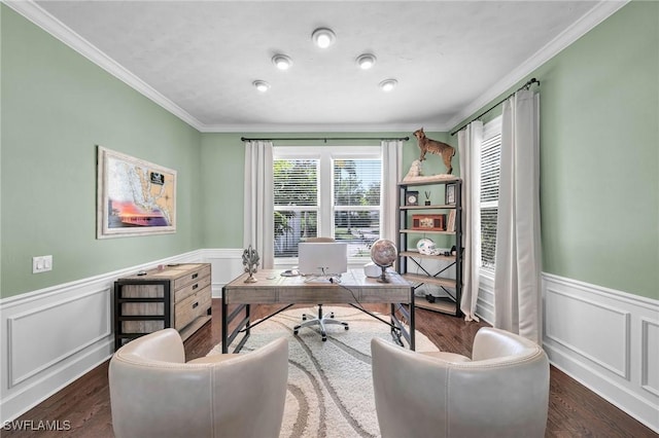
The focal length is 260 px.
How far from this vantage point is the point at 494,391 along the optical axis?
2.90ft

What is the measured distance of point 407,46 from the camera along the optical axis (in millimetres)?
2221

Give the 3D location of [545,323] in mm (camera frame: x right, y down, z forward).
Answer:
(1933, 936, 2332)

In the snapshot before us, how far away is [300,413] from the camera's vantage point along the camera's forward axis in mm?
1678

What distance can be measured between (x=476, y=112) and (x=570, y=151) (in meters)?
1.56

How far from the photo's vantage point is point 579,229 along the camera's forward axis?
2029 millimetres

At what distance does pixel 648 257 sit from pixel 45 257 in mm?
4005

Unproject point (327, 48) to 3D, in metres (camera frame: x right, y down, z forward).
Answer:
(-0.01, -1.47, 2.25)

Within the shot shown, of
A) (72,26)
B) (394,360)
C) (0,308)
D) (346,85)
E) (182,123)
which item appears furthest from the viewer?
(182,123)

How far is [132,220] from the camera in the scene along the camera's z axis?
2.68 metres

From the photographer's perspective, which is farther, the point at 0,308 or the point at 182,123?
the point at 182,123

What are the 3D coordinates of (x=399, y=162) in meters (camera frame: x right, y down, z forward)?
(1.07, -0.87, 4.02)

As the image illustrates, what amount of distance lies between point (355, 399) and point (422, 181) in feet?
9.04

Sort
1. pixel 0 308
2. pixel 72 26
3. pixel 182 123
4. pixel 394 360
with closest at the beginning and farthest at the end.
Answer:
pixel 394 360 < pixel 0 308 < pixel 72 26 < pixel 182 123

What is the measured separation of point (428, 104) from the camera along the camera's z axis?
11.1 ft

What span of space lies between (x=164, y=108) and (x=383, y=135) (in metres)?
3.04

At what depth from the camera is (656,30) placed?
155 centimetres

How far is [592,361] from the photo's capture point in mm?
1913

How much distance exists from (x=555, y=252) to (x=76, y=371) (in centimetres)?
408

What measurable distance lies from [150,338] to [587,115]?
320cm

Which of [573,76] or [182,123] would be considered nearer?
[573,76]

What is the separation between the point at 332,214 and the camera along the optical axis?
4.23 m

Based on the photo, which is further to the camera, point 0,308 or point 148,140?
point 148,140
